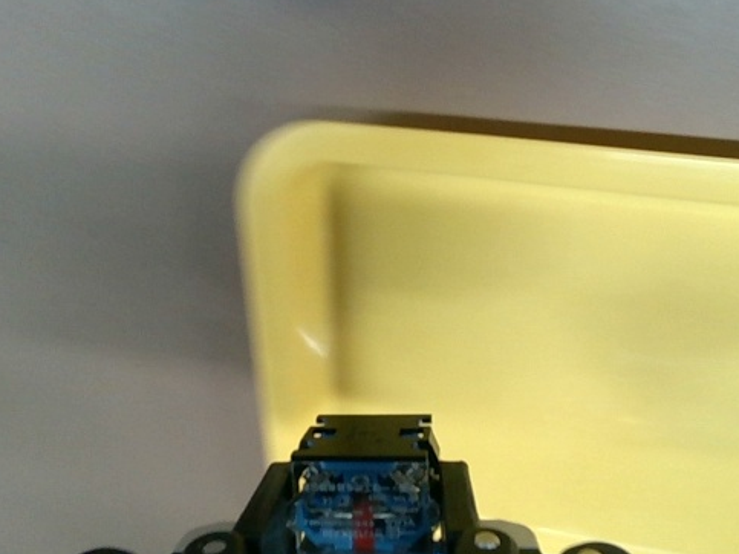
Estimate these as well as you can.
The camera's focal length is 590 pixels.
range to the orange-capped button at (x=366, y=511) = 13.9 cm
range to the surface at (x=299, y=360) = 26.9 cm
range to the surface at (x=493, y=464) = 29.6 cm
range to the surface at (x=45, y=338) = 33.9 cm
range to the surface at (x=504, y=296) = 24.9 cm
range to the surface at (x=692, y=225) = 21.4 cm
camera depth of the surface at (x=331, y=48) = 21.9 cm
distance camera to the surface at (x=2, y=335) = 34.7 cm
